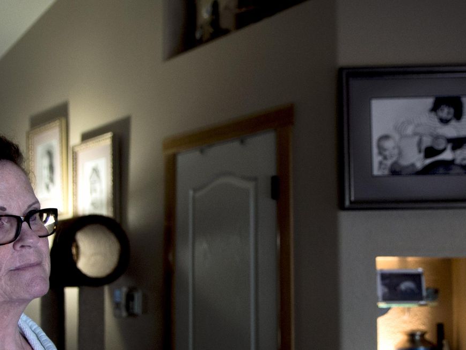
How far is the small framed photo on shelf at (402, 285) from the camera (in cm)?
250.4
